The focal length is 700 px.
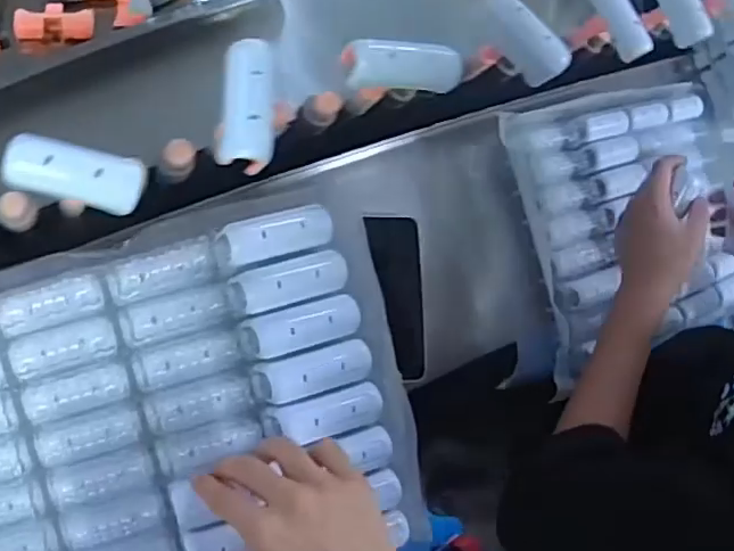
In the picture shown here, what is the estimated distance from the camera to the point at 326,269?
0.486 m

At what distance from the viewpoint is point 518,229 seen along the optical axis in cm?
76.9

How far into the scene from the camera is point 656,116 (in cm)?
81.0

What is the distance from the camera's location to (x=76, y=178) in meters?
0.355

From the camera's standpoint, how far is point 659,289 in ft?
1.904

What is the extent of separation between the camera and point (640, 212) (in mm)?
589

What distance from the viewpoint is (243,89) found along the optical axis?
15.72 inches

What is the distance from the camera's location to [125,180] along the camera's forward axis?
36.5 cm

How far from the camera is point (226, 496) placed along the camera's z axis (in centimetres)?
41.8
